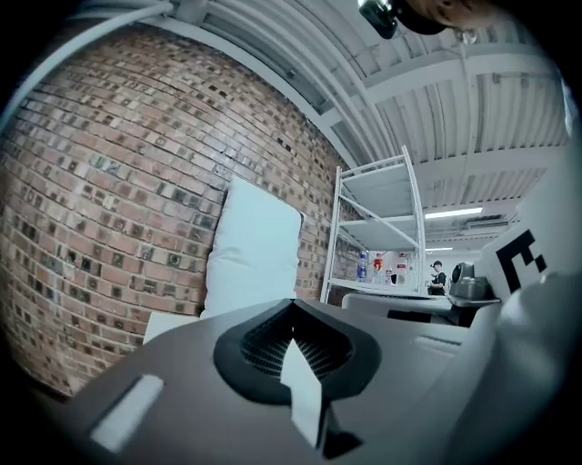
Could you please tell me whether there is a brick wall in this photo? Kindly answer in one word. Yes
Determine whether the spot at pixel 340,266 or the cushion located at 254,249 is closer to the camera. the cushion located at 254,249
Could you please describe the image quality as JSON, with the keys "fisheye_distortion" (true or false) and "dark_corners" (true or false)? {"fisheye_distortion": true, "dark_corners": true}
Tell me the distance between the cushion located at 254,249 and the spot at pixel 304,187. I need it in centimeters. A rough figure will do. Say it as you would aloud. sixty-five centimetres
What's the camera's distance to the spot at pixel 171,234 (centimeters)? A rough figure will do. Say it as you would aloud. forty-two centimetres
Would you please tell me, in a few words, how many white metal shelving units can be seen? One shelving unit
